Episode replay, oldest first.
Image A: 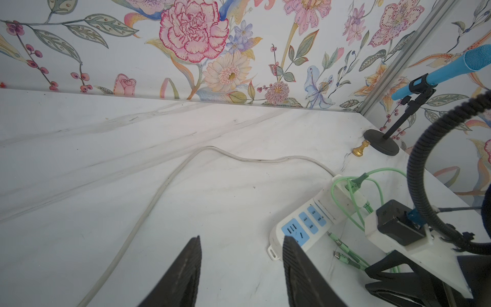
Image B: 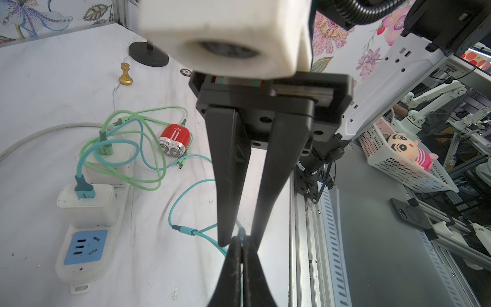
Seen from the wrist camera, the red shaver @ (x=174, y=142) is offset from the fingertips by 5.4 inches left.
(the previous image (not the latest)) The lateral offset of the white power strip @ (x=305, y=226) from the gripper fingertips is 3.9 inches right.
